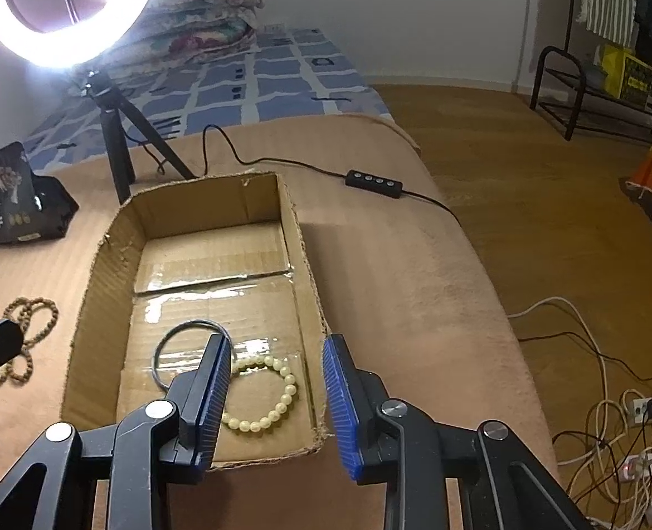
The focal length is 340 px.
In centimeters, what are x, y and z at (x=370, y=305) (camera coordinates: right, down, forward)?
(3.9, 3.5, 29.5)

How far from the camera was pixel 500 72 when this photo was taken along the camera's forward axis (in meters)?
1.504

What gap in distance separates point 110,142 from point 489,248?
0.816 meters

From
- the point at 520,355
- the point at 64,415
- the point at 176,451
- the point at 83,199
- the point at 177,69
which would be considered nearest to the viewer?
the point at 176,451

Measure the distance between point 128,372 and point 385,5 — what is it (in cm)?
166.0

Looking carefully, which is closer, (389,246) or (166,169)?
(389,246)

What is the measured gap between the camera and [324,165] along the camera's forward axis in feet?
1.448

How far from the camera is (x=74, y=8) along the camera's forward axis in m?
0.199

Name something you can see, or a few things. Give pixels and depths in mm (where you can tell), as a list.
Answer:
- brown wooden bead necklace (30,326)
- open cardboard box (100,309): 234 mm
- pale bead bracelet (278,398)
- dark metal bangle (173,337)
- floor (478,164): 1052 mm

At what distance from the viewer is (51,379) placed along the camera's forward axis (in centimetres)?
22.9

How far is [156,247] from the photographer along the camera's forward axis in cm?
33.2

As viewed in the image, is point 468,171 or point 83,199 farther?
point 468,171

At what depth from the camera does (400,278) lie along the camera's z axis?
0.316 metres

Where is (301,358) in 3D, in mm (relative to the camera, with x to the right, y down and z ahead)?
(-17, 71, 253)

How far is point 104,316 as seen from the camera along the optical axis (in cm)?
23.6

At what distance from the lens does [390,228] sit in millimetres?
361

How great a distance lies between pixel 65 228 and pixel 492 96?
187.6 centimetres

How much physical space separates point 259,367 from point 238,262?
4.44 inches
